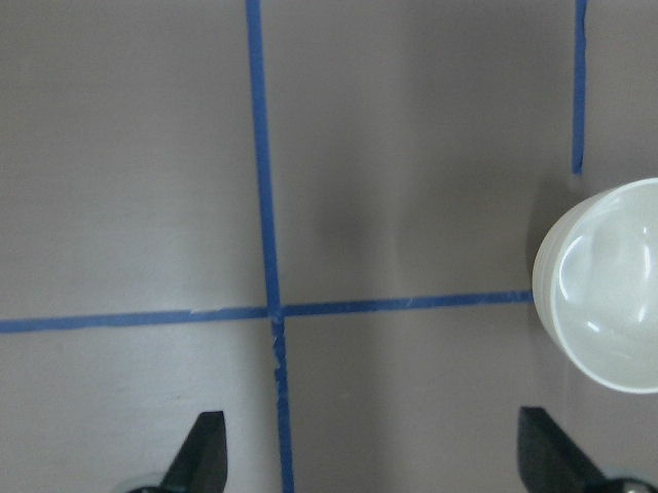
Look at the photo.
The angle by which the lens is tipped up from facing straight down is 12°.
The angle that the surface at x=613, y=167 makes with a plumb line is 90°.
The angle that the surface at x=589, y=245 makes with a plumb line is 84°.
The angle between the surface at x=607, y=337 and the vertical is 50°.
